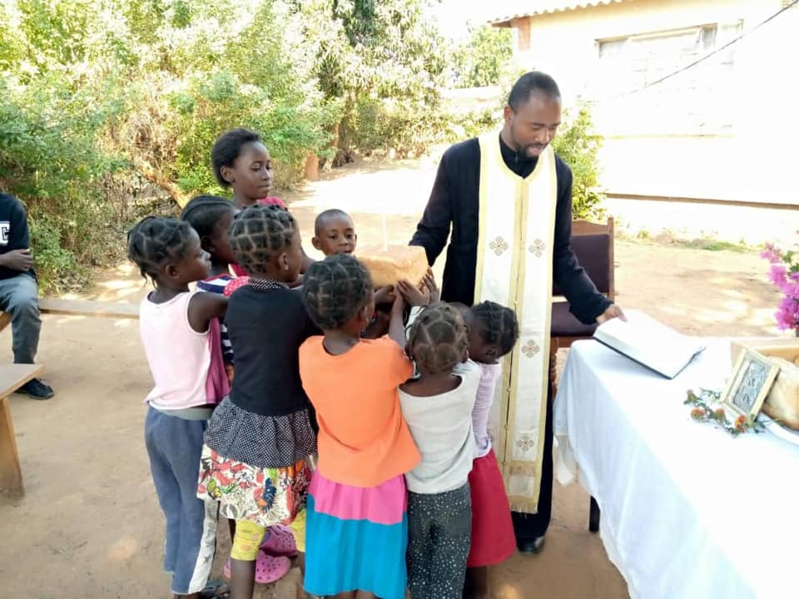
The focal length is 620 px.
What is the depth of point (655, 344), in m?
2.23
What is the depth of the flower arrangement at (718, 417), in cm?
180.4
